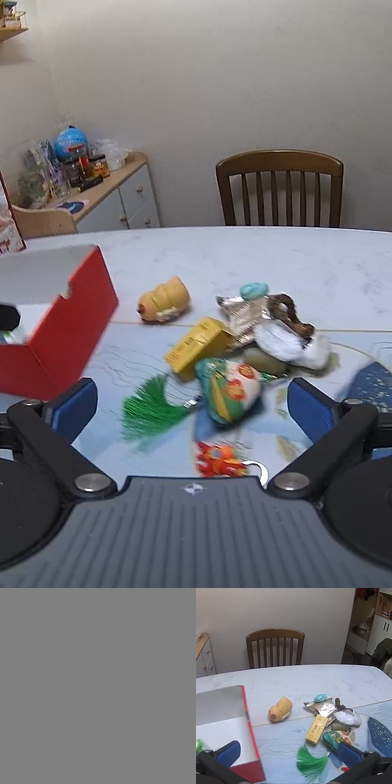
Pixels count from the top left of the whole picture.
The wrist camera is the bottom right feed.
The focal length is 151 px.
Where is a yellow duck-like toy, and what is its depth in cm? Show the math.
Location: (280, 709)
Opposite edges: (270, 720), (290, 701)
Span in pixels = sqrt((290 - 270)^2 + (720 - 701)^2) = 28 px
Real span ≈ 8.0 cm
Depth = focal length * real span / span in pixels = 151 * 8.0 / 28 = 43.1 cm
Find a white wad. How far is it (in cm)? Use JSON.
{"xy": [348, 718], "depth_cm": 40.5}
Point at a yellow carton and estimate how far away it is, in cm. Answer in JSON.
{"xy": [316, 729], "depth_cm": 37.3}
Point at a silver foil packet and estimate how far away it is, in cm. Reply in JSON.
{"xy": [323, 708], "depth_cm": 43.3}
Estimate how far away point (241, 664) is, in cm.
123.8
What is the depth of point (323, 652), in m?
1.39
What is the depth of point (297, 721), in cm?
44.0
